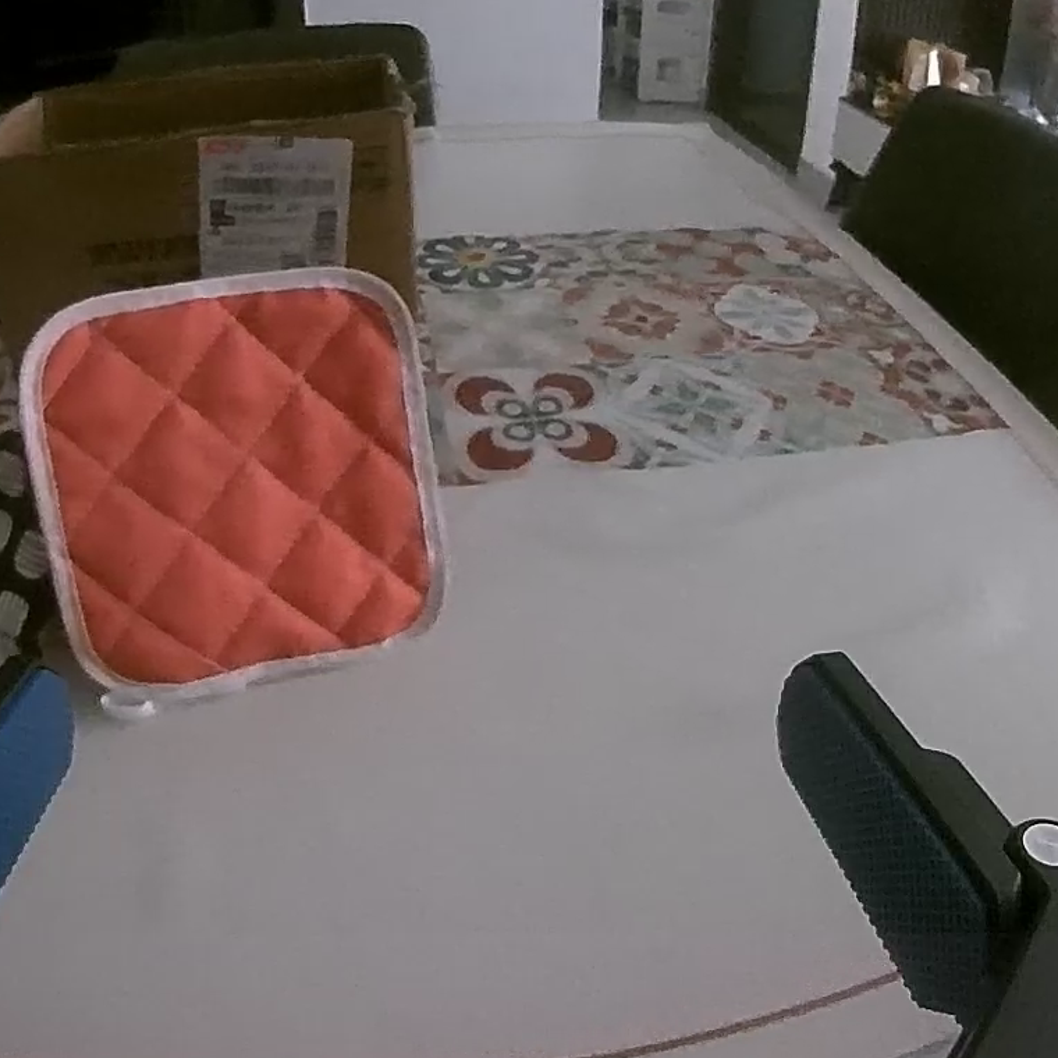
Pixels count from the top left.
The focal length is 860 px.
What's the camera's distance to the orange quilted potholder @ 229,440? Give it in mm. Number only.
302
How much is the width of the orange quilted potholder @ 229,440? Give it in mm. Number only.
147
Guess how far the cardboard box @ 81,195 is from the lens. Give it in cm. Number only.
39.7
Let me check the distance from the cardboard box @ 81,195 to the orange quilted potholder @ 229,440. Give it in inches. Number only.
7.2
